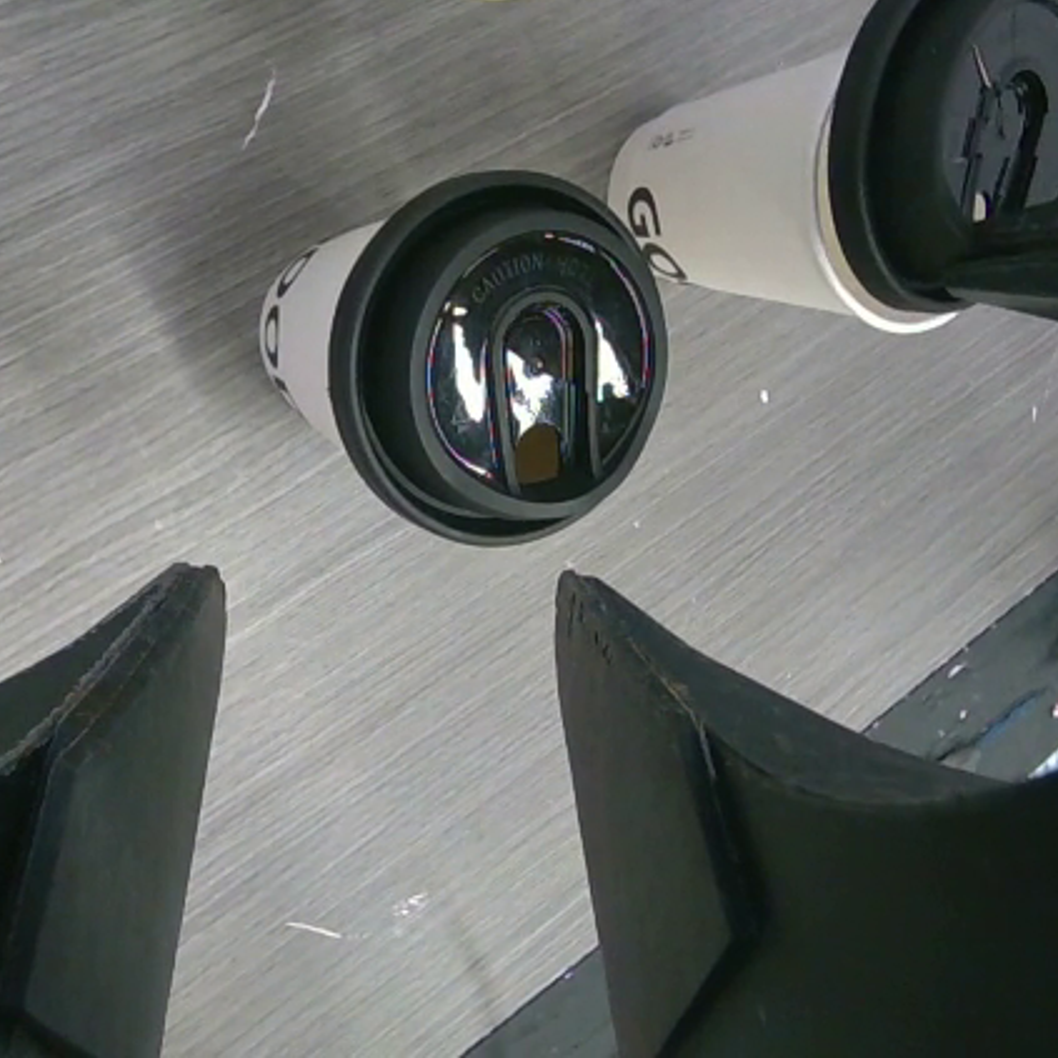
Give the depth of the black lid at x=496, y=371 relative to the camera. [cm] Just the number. 21.7
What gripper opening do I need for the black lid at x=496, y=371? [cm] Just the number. 8.0
